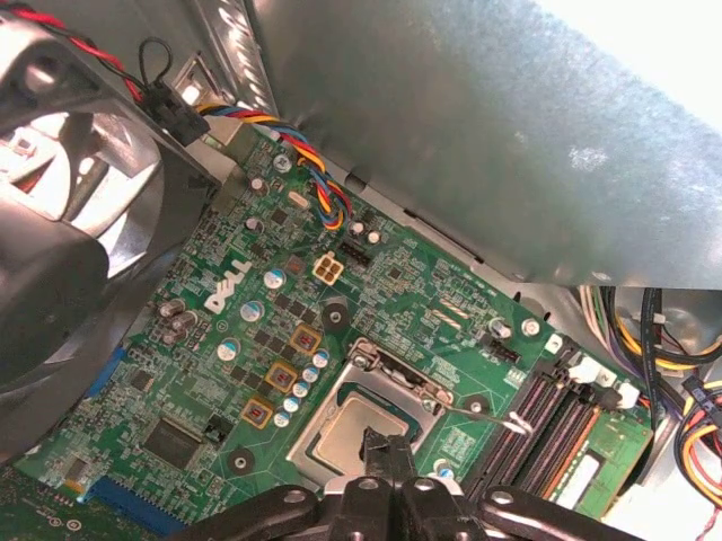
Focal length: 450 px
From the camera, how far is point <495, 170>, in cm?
11.4 cm.

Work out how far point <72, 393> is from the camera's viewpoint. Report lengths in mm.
133 mm.

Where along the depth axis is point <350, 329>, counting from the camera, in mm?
198 mm.

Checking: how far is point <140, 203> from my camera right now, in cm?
12.9 cm.

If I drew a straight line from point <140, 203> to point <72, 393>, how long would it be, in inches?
2.4 in.

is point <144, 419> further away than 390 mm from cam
No.

